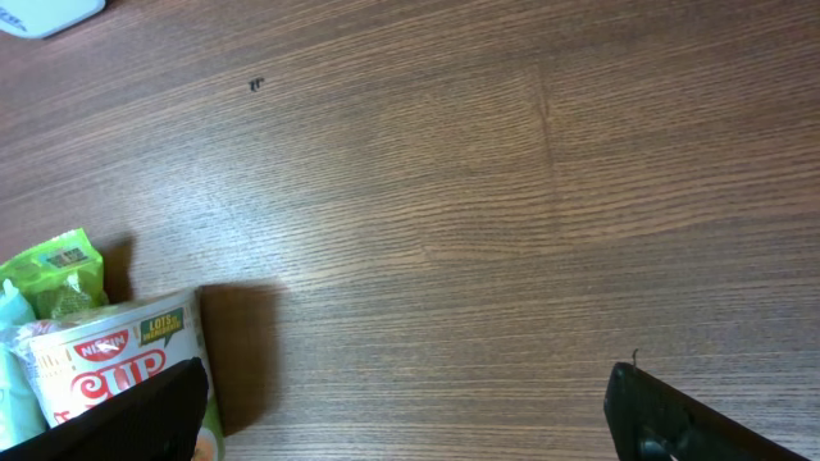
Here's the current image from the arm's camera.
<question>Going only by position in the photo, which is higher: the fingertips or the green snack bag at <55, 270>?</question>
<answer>The green snack bag at <55, 270>.</answer>
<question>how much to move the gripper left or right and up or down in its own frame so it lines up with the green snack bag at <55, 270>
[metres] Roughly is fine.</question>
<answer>0.24 metres to the left, 0.07 metres down.</answer>
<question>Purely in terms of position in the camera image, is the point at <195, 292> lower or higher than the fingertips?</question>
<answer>Higher.</answer>
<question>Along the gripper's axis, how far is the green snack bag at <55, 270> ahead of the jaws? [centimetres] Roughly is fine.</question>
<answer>17 centimetres.</answer>
